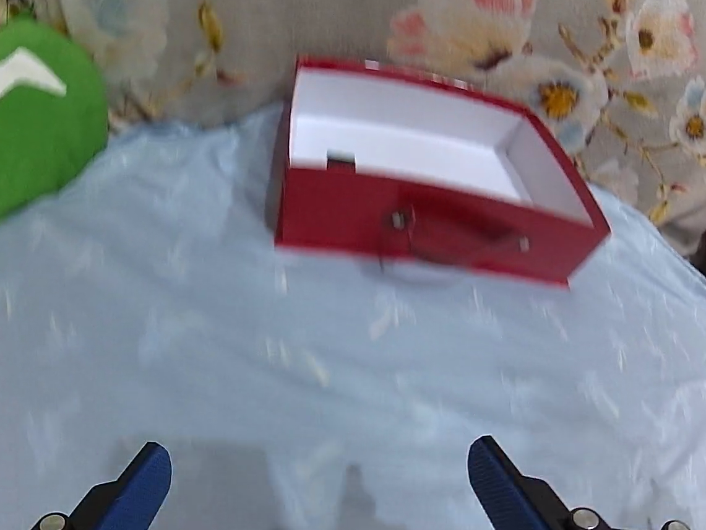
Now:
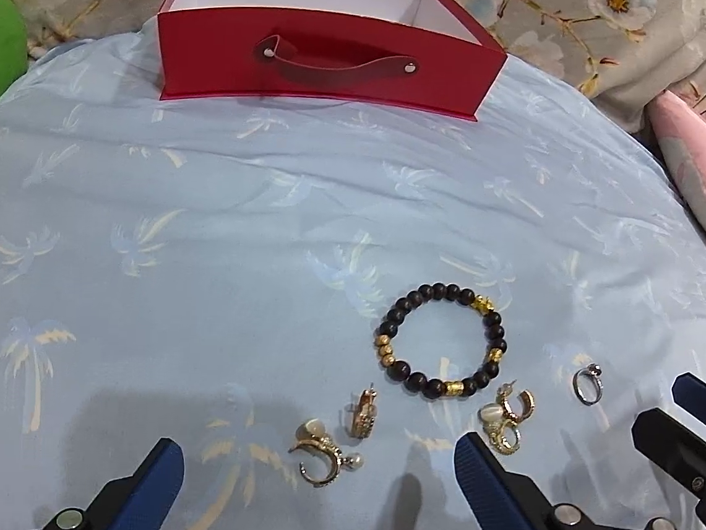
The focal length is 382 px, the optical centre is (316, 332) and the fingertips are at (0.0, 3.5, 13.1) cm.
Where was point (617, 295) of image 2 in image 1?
[664, 491]
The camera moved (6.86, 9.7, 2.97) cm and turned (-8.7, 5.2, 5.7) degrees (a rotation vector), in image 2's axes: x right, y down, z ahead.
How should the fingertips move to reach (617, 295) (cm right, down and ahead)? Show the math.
Same point in image 1: (664, 491)
Lens distortion: too large to triangulate
Depth by eye: about 21.6 cm
Right of the camera: about 22.2 cm
Down from the camera: about -2.7 cm
From the fingertips = (right, down, depth) - fingertips = (22.2, -2.7, 21.6) - (0.0, 3.5, 13.1) = (22.2, -6.2, 8.5) cm
Would closing now pinch that exact spot? no
